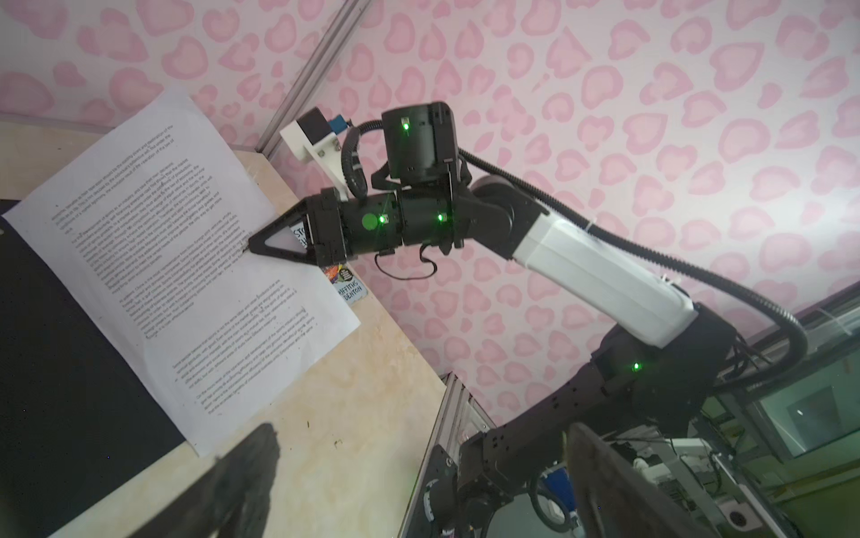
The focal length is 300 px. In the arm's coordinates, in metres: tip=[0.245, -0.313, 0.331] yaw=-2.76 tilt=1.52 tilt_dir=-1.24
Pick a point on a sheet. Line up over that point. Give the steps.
Sheet: pixel (219, 320)
Spot straight below the gripper: below the picture
Offset right in the picture ≈ -0.069 m
Offset up in the picture ≈ 0.184 m
Picture right, in the arm's axes = (cos(yaw), sin(yaw)) = (cos(-2.76), sin(-2.76)) = (-0.928, -0.372)
Picture up, in the arm's axes = (-sin(yaw), cos(yaw)) = (0.372, -0.928)
Move = offset right × picture right + offset up × picture up = -0.069 × (-0.928, -0.372) + 0.184 × (0.372, -0.928) = (0.132, -0.145) m
New position = tip + move = (0.245, -0.313) + (0.132, -0.145) = (0.377, -0.458) m
Distance to move = √(0.132² + (-0.145)²) = 0.196 m
Lined up already (within 0.02 m)? 0.196 ≥ 0.02, so no
